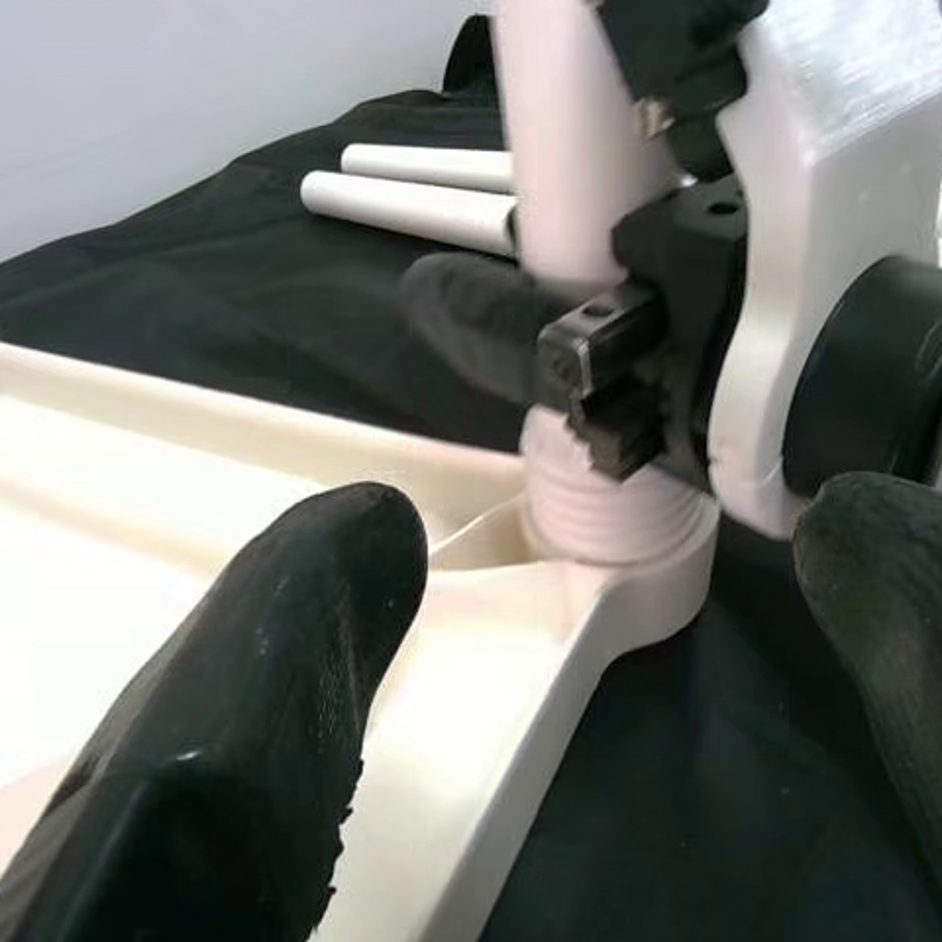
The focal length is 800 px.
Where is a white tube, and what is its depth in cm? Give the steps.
Location: (456, 216)
Edge pixels: (405, 232), (411, 183)
Span in the image = √((411 - 405)² + (232 - 183)²) = 49 px
Actual span ≈ 2.5 cm
Distance = focal length × actual span / span in the image = 800 × 2.5 / 49 = 40.8 cm
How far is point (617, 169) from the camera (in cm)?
14.6
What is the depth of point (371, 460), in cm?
25.4
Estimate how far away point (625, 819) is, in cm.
19.3
